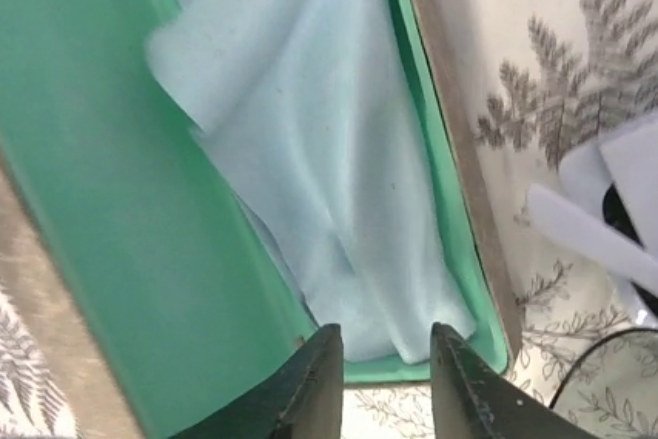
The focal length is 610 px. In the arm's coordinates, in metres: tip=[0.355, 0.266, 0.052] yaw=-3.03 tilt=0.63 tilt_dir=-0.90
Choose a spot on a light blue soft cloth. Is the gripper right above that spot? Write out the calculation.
Light blue soft cloth: at (279, 57)
Spot straight below the gripper: (420, 298)
Error right in the picture ~ -0.039 m
Error up in the picture ~ 0.067 m
Picture right, in the arm's axes = (cos(yaw), sin(yaw)) = (cos(-3.03), sin(-3.03)) = (-0.994, -0.111)
Picture up, in the arm's axes = (-sin(yaw), cos(yaw)) = (0.111, -0.994)
Move = error right * picture right + error up * picture up = -0.039 * (-0.994, -0.111) + 0.067 * (0.111, -0.994) = (0.046, -0.062) m
New position = tip + move = (0.355, 0.266) + (0.046, -0.062) = (0.401, 0.204) m
Length of the move = sqrt(0.046**2 + (-0.062)**2) = 0.077 m
Lined up (within 0.02 m)? 0.077 >= 0.02, so no
